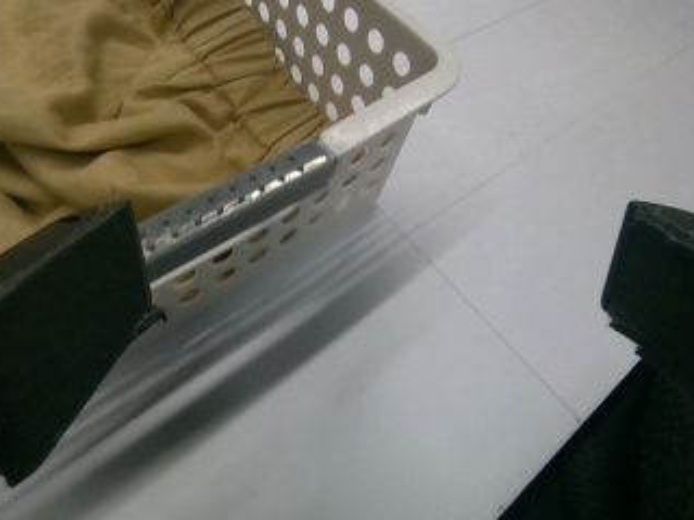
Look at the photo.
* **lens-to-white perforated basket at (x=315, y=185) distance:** 0.135 metres
